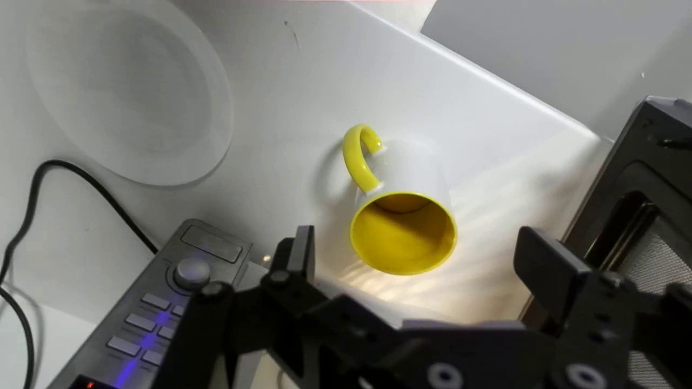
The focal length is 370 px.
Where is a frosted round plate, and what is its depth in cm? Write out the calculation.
Pixel: (132, 91)
Edges: (37, 93), (230, 93)
Size in the image = 230 - 37 = 193 px
Physical size: about 18.8 cm
Depth = focal length * physical size / size in the image = 370 * 18.8 / 193 = 36.0 cm
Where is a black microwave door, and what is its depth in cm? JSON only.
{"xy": [640, 188], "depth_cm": 27.4}
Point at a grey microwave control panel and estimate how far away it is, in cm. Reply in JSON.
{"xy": [161, 302], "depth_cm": 31.7}
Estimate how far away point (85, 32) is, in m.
0.33
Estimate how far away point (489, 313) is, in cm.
44.7
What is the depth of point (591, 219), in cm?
32.5
